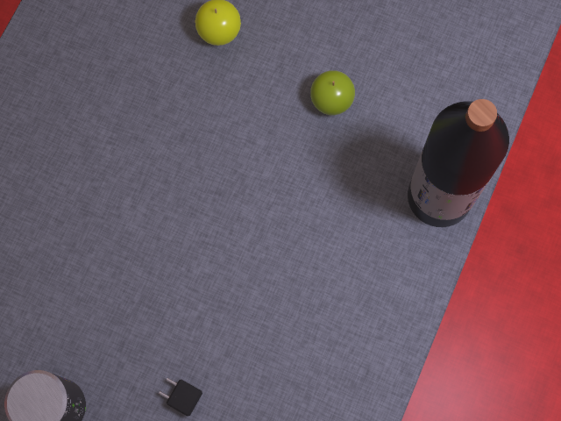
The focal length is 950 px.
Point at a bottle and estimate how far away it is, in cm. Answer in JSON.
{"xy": [458, 161], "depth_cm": 103.3}
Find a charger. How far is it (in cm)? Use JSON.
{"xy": [182, 396], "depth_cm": 120.1}
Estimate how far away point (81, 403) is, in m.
1.189
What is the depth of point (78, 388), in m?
1.199
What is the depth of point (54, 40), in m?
1.351
